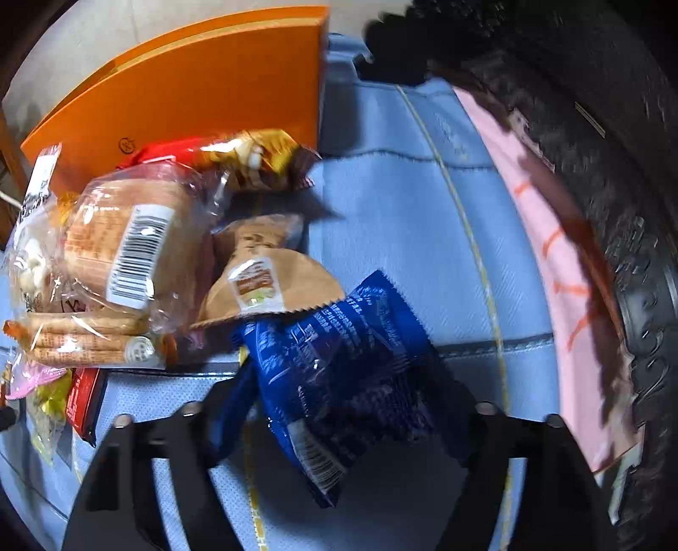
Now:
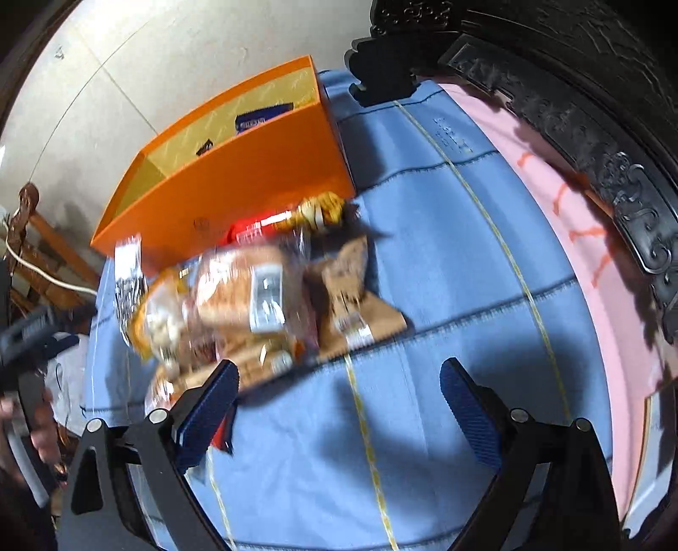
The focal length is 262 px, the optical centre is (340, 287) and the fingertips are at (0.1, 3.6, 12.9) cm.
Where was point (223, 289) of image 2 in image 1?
[94, 228]
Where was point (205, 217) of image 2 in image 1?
[134, 139]
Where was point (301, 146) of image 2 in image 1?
[270, 71]
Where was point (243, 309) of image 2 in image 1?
[106, 263]
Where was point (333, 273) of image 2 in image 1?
[247, 244]
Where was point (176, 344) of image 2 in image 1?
[40, 292]
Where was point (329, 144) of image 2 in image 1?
[307, 78]
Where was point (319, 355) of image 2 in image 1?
[201, 355]
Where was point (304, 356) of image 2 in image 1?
[180, 353]
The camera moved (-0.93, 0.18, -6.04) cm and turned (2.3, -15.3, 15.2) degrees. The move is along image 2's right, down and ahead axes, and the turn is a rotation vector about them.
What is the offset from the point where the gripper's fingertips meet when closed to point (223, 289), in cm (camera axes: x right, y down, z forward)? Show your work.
In image 1: (94, 228)
Lens distortion: too large to triangulate
Depth ≈ 16.1 cm
Right of the camera ≈ -7.8 cm
Down from the camera ≈ 0.1 cm
Offset = (right, down, depth) − fingertips = (-7.8, 0.1, 16.1) − (0.1, 3.6, 12.9) = (-7.9, -3.5, 3.2) cm
Between the fingers? no
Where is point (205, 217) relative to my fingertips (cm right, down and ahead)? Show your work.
In image 1: (134, 139)
Lens distortion: too large to triangulate
Depth ≈ 23.9 cm
Right of the camera ≈ -14.0 cm
Down from the camera ≈ -7.3 cm
Offset = (right, down, depth) − fingertips = (-14.0, -7.3, 23.9) − (0.1, 3.6, 12.9) = (-14.1, -10.9, 11.0) cm
Between the fingers? no
